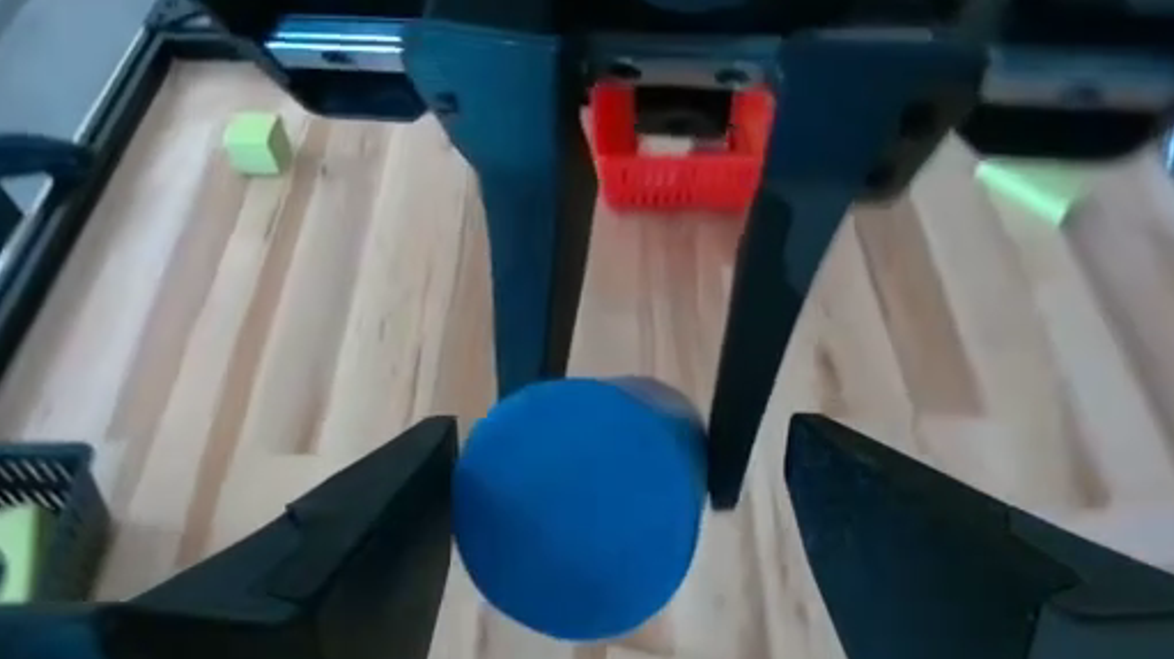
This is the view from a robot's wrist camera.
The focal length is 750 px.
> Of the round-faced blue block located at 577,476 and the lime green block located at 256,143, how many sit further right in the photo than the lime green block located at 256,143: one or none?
one
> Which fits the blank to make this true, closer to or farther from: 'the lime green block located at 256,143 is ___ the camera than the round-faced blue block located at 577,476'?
farther from
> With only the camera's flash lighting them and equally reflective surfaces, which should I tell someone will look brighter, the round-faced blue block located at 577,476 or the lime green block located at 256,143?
the round-faced blue block
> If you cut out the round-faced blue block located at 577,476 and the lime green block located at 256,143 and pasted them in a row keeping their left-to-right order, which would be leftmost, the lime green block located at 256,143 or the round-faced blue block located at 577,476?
the lime green block
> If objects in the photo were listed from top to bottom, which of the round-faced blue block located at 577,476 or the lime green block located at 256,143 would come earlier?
the lime green block
